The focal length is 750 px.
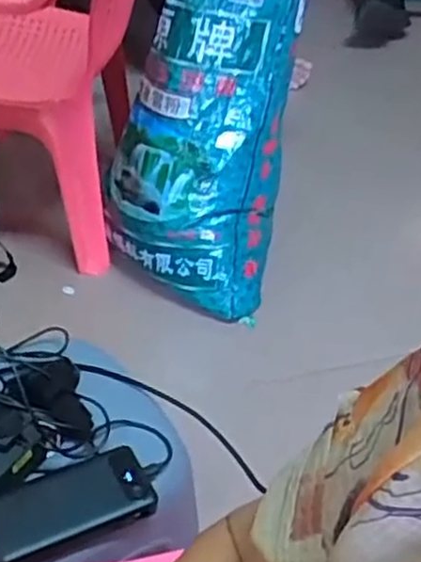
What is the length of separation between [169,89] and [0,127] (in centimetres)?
27.0

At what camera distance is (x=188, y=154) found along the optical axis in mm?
1122

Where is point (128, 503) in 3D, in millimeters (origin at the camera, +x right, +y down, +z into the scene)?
(-75, 203, 666)

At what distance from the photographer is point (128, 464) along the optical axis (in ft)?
2.264

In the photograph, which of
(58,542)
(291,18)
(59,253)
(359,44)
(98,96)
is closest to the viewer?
(58,542)

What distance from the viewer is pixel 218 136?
3.653 ft

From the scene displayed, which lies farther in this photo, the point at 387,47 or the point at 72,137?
the point at 387,47

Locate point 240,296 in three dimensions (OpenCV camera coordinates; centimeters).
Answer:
(4.7, 2.5, 122.7)

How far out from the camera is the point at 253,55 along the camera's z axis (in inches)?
41.94

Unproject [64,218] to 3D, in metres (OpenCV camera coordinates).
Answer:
(-0.256, -0.108, 1.310)

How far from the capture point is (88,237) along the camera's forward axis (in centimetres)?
133.2

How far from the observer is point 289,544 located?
0.323 metres

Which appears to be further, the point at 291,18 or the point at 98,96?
the point at 98,96

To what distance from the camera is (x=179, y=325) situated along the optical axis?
2.012 metres

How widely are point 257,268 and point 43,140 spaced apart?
39.1 centimetres

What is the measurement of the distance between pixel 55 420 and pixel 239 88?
1.904 ft

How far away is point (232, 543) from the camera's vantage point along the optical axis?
0.388 m

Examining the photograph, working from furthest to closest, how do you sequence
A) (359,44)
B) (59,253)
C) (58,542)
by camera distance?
1. (359,44)
2. (59,253)
3. (58,542)

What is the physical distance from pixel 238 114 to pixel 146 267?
11.52 inches

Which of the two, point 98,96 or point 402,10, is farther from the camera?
point 402,10

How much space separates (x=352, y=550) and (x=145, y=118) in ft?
3.118

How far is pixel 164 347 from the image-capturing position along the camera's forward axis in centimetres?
202.7

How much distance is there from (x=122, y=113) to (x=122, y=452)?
853 mm
